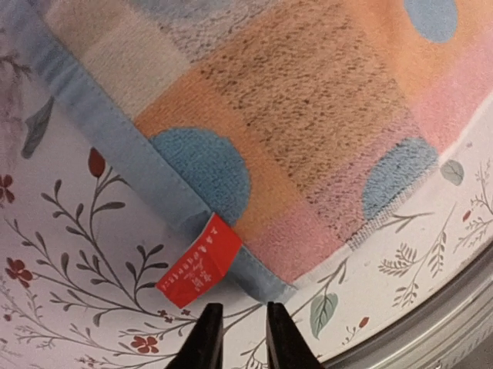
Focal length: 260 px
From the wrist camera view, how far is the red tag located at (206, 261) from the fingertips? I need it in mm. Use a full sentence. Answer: The red tag located at (206, 261) is located 28 mm from the end effector's fingertips.
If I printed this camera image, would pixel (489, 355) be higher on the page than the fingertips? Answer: No.
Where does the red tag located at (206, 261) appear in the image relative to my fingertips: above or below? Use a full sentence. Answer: The red tag located at (206, 261) appears above the fingertips in the image.
